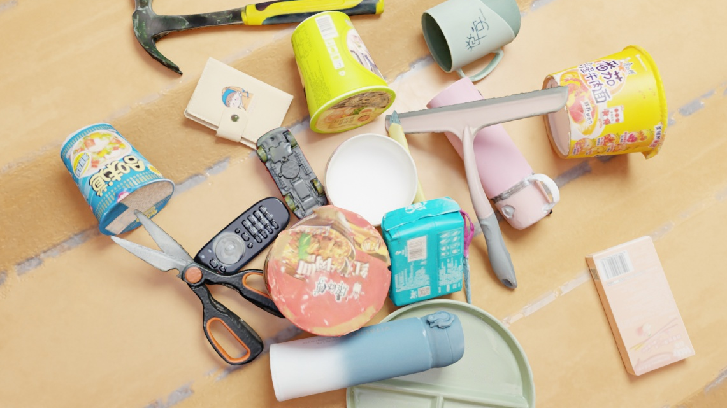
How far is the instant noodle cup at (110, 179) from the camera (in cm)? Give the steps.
Edge pixels: (85, 127), (138, 226)
Real span parallel to the image plane ≈ 13.4 cm
Apparent span = sqrt((138 - 85)^2 + (226 - 127)^2) = 112 px
Focal length ≈ 580 px
Depth = focal length * real span / apparent span = 580 * 13.4 / 112 = 69.4 cm
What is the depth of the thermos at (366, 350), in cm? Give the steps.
Edge pixels: (270, 373), (464, 335)
Real span parallel to the image plane ≈ 22.6 cm
Apparent span = sqrt((464 - 270)^2 + (373 - 335)^2) = 198 px
Depth = focal length * real span / apparent span = 580 * 22.6 / 198 = 66.2 cm
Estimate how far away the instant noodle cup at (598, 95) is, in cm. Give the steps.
Edge pixels: (545, 116), (667, 116)
Real span parallel to the image plane ≈ 15.2 cm
Apparent span = 667 - 545 = 122 px
Depth = focal length * real span / apparent span = 580 * 15.2 / 122 = 72.3 cm
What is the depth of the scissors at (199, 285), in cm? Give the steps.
Edge pixels: (134, 210), (263, 350)
Real span parallel to the image plane ≈ 22.7 cm
Apparent span = sqrt((263 - 134)^2 + (350 - 210)^2) = 190 px
Depth = focal length * real span / apparent span = 580 * 22.7 / 190 = 69.3 cm
